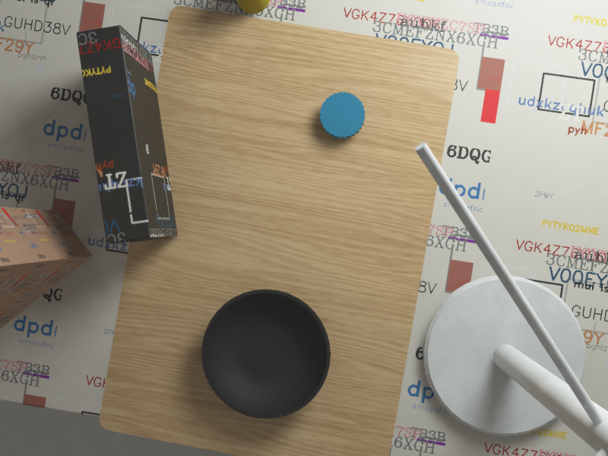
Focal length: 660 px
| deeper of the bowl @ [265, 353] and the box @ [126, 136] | The bowl. |
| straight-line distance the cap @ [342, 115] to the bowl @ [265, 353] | 23.0 centimeters. |
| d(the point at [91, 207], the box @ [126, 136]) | 12.4 centimeters. |
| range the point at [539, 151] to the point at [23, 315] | 50.7 centimeters. |
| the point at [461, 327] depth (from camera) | 59.6 centimeters. |
